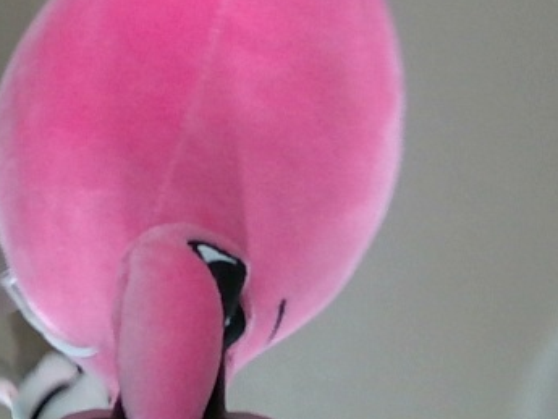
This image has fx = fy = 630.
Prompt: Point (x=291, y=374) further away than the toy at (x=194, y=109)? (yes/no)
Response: yes

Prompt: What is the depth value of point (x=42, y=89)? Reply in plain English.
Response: The z-distance from the camera to point (x=42, y=89) is 17.6 cm.

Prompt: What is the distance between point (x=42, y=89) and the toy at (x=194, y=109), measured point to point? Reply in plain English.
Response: The segment joining point (x=42, y=89) and the toy at (x=194, y=109) has a length of 4.7 cm.

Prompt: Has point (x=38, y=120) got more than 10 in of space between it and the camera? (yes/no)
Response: no

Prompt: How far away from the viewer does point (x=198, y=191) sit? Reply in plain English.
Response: Point (x=198, y=191) lies at roughly 16.8 cm from the camera.

